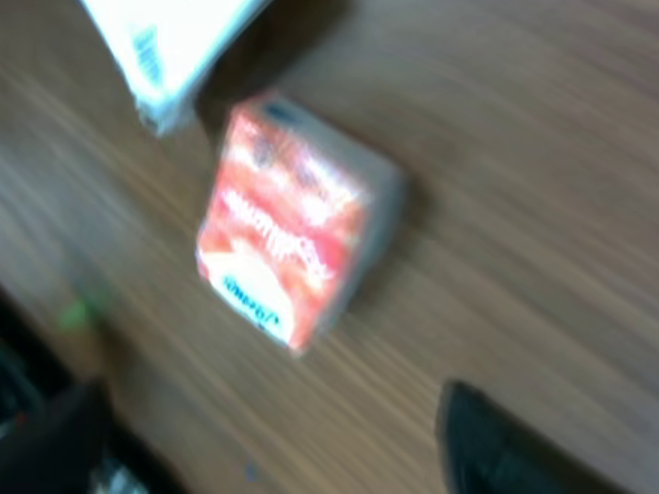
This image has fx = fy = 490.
TCP lateral offset to the small red-and-white packet seen at column 306, row 198:
Right by 0.4 inches.
gripper advance to level with the small red-and-white packet seen at column 306, row 198:
2.6 inches.
